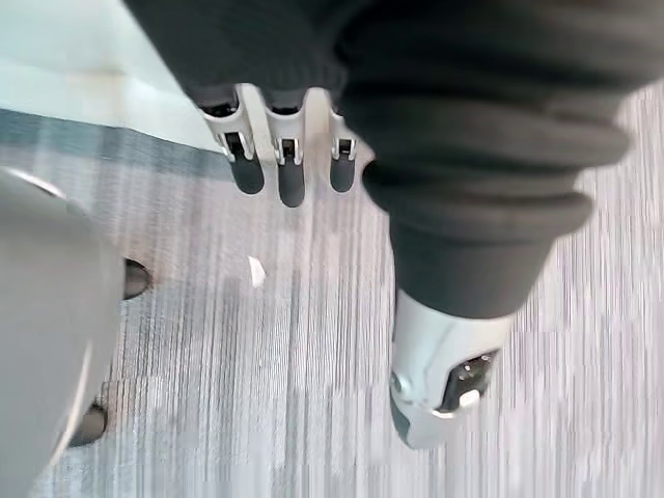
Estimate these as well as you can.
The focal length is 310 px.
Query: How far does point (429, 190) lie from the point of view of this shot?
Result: 0.089m.
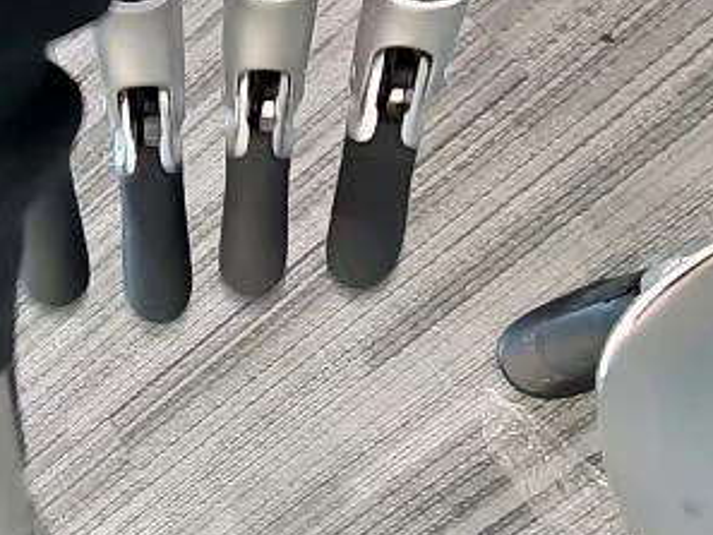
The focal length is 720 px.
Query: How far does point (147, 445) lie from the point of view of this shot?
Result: 0.636m.
